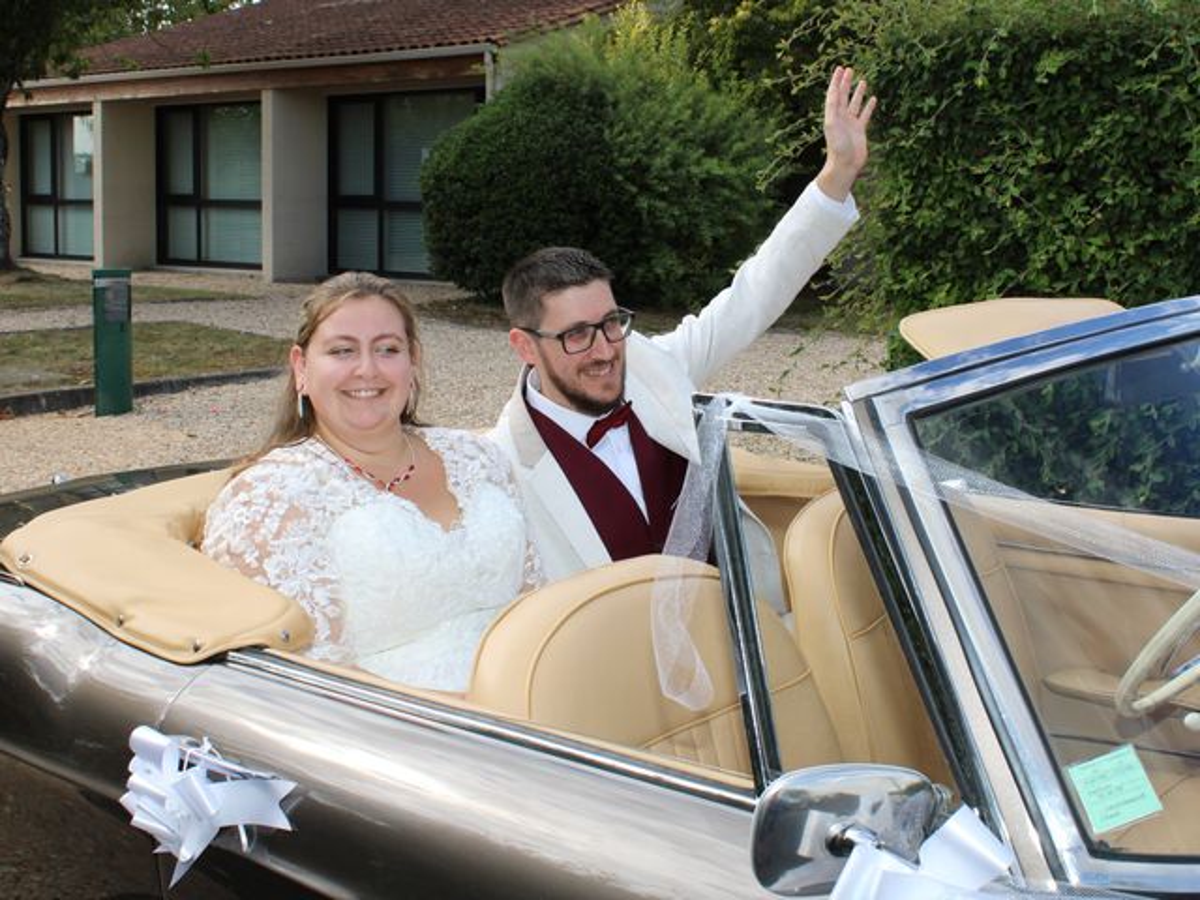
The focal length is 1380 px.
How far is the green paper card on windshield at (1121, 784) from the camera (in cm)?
151.8
